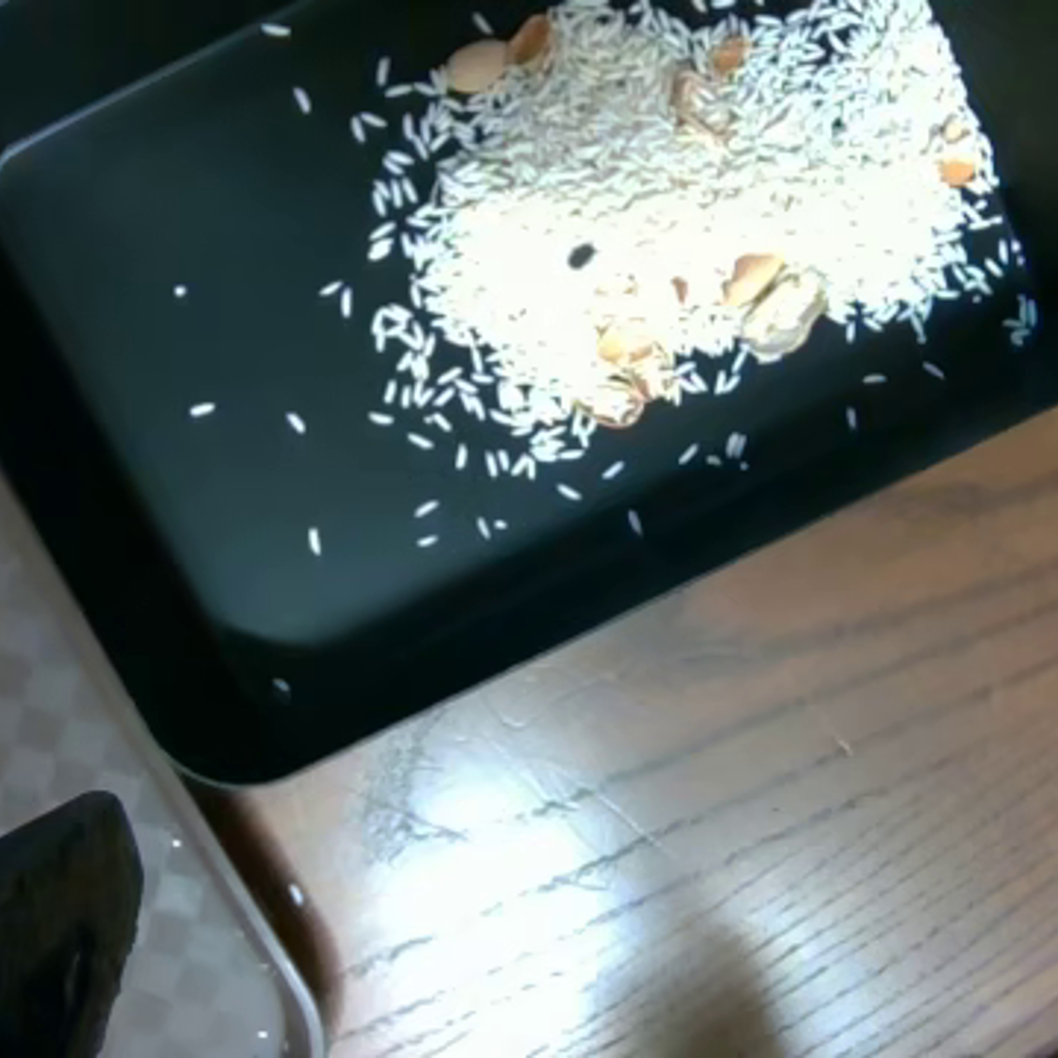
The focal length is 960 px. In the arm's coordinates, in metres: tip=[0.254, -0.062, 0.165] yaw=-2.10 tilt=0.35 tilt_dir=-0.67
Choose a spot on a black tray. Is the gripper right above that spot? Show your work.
Black tray: at (280, 648)
Where the gripper would land: (558, 604)
Offset right in the picture ≈ -0.078 m
Offset up in the picture ≈ -0.015 m
Picture right, in the arm's axes = (cos(yaw), sin(yaw)) = (cos(-2.10), sin(-2.10)) = (-0.505, -0.863)
Picture up, in the arm's axes = (-sin(yaw), cos(yaw)) = (0.863, -0.505)
Move = offset right · picture right + offset up · picture up = -0.078 · (-0.505, -0.863) + (-0.015) · (0.863, -0.505) = (0.026, 0.075) m
Target = tip + move = (0.254, -0.062) + (0.026, 0.075) = (0.280, 0.013) m
Length of the move = √(0.026² + 0.075²) = 0.079 m
Lined up (within 0.02 m)? 0.079 ≥ 0.02, so no
